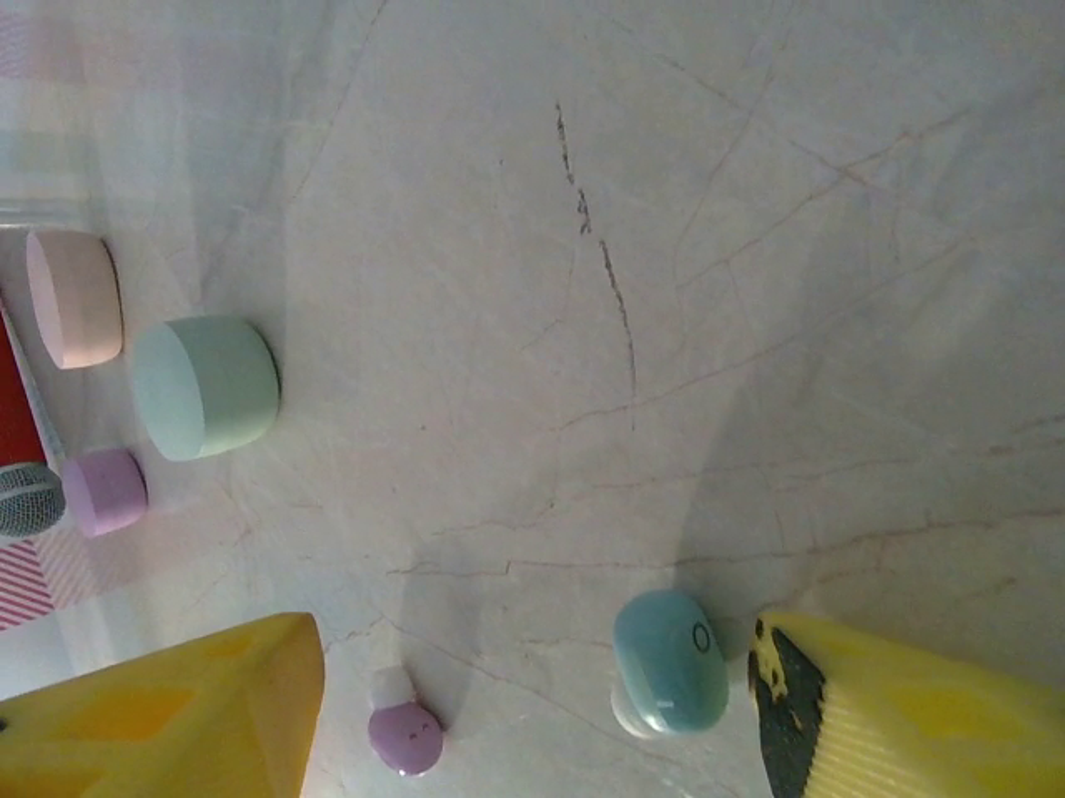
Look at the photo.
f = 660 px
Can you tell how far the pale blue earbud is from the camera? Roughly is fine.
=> ~9 centimetres.
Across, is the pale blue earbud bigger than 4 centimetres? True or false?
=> False.
